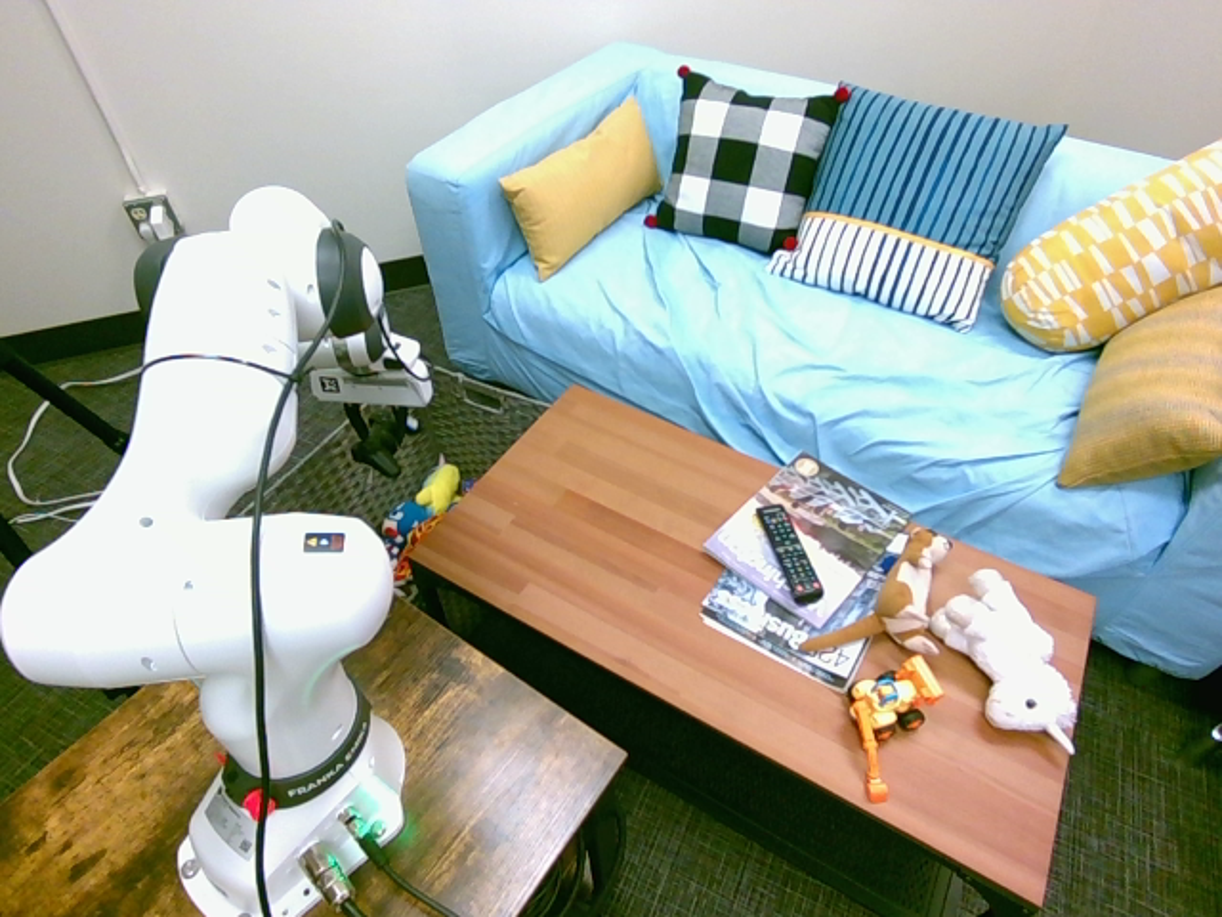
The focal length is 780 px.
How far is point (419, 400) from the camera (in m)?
1.313
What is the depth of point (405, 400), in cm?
131.6
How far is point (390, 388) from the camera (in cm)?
130.2
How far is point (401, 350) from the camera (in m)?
1.266
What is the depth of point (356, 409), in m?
1.346
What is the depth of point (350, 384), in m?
1.302
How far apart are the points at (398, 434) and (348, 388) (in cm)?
12.1
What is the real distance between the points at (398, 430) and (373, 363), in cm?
24.0
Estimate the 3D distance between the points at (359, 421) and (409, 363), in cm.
18.0
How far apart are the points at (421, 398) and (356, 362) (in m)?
0.186
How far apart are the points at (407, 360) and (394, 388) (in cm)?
7.1
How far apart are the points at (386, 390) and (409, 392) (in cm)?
3.9
